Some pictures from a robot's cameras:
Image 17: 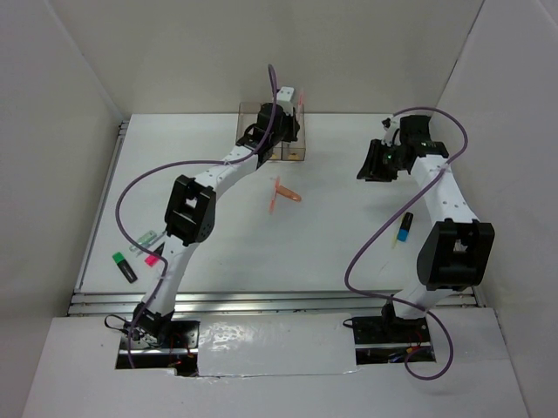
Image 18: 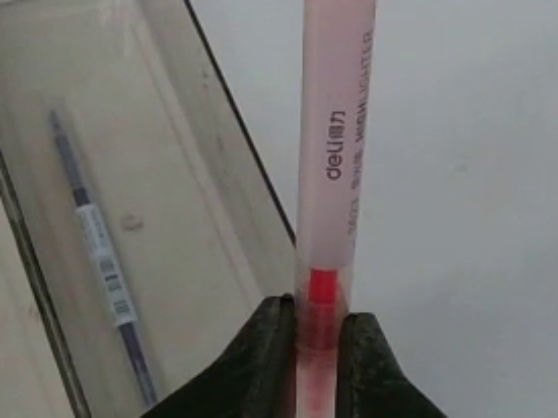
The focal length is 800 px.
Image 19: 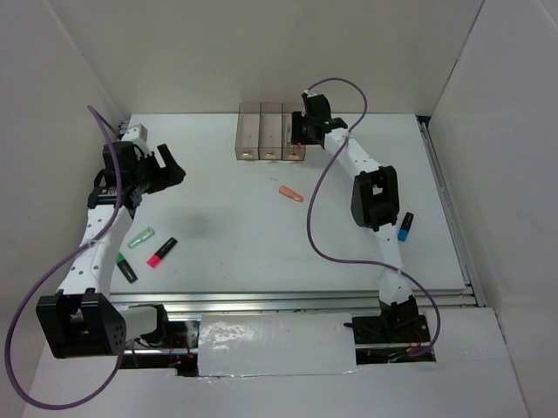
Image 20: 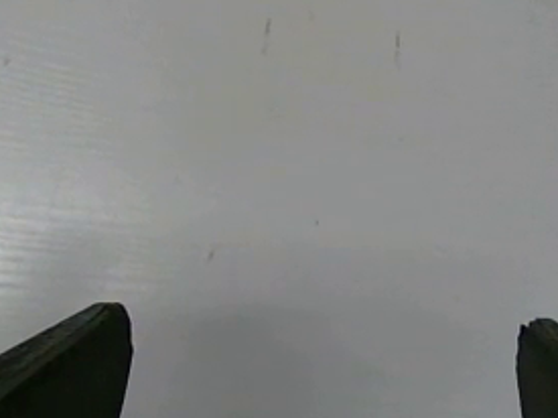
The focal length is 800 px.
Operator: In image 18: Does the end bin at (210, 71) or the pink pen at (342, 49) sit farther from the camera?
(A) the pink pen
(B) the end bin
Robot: (B)
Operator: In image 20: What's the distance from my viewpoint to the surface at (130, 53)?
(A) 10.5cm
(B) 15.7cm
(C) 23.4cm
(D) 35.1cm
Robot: (D)
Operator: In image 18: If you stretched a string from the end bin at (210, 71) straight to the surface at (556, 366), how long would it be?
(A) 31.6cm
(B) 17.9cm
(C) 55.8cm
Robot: (B)
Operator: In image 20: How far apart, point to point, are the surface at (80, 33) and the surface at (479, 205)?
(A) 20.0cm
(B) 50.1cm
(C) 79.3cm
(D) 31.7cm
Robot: (A)
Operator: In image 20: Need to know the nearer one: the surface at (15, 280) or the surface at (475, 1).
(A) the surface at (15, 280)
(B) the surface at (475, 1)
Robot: (A)
